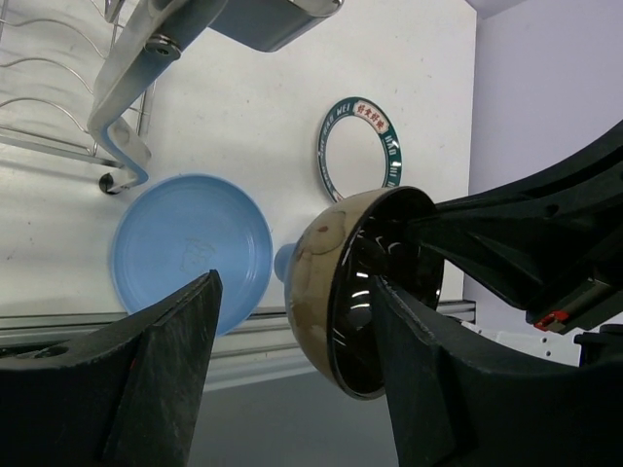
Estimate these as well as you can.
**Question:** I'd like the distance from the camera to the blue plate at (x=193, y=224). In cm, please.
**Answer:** Approx. 46.7 cm.

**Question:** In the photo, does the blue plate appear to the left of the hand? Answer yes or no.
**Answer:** Yes.

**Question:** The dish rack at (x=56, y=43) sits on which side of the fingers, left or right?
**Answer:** Left.

